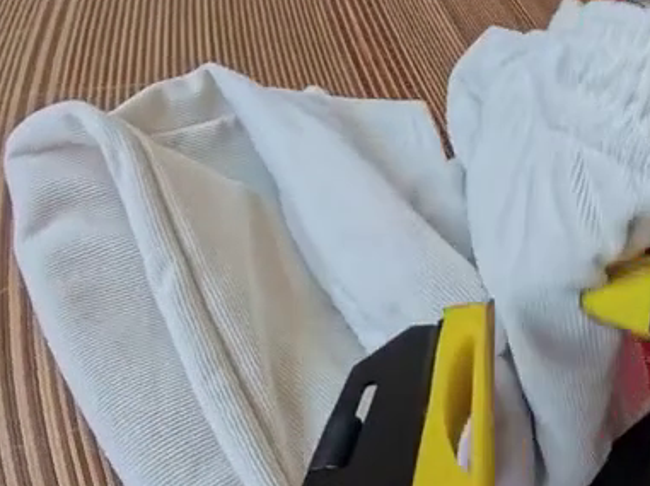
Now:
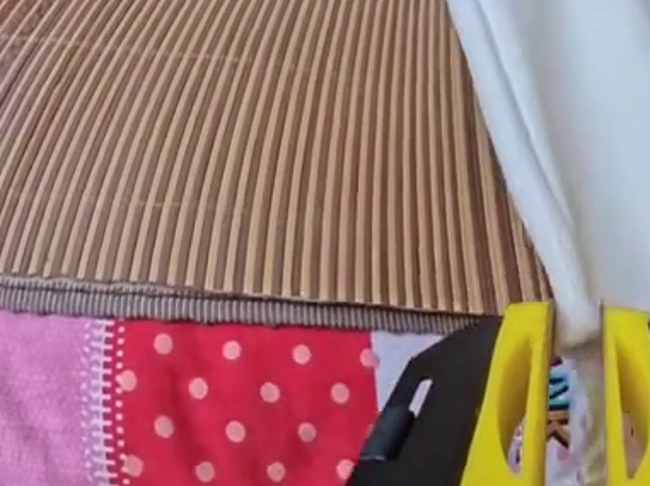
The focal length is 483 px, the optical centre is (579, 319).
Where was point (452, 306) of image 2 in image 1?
out of view
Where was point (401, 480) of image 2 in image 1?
on the gripper
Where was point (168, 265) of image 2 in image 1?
out of view
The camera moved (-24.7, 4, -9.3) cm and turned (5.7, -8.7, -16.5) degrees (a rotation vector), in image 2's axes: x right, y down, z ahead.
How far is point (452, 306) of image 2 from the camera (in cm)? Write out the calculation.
In image 1: out of view, so can't triangulate
Estimated depth ≈ 26.0 cm
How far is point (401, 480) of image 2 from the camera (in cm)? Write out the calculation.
In image 1: it moves with the camera, so can't triangulate
Estimated depth ≈ 7.7 cm
